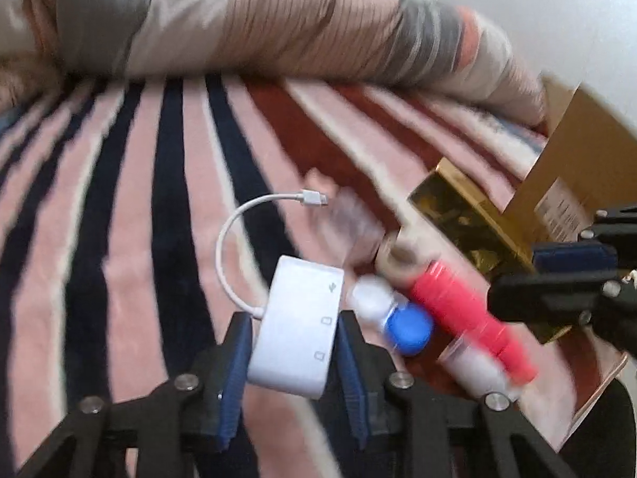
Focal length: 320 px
Input: Suppose the image is mirrored so that its left and right trade places. Is the striped bed cover @ 52,275 then on the right or left side?
Output: right
Input: Would a person facing the camera need to reach to their right to get the striped bed cover @ 52,275?
Output: yes
